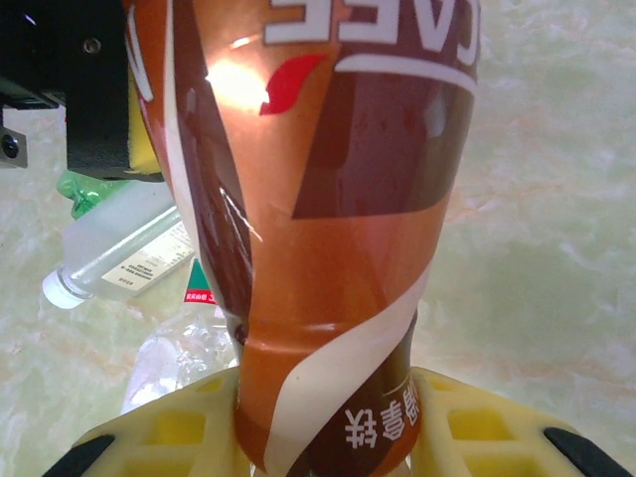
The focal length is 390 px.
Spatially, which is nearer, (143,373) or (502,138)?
(143,373)

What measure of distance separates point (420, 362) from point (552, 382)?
0.06 metres

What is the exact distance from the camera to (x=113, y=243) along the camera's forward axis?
252mm

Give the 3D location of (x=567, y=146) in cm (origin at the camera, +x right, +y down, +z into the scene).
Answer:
(15.0, -5.6, 23.2)

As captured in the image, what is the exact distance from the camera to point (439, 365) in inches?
8.26

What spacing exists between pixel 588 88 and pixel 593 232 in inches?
3.88

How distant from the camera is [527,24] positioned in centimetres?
27.6

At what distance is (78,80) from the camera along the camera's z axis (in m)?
0.10

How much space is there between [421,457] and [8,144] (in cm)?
12.4

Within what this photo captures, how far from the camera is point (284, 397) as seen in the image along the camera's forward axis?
2.42 inches

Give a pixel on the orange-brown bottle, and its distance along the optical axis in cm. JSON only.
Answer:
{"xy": [318, 199], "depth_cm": 5.2}

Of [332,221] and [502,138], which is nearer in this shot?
[332,221]

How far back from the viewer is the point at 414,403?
0.07m

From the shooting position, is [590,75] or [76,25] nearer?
[76,25]

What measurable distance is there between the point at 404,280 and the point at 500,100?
0.814 ft

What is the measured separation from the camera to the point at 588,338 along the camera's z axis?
0.19 metres

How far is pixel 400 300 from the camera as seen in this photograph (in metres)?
0.06

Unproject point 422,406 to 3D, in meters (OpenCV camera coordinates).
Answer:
(0.019, 0.031, 0.072)
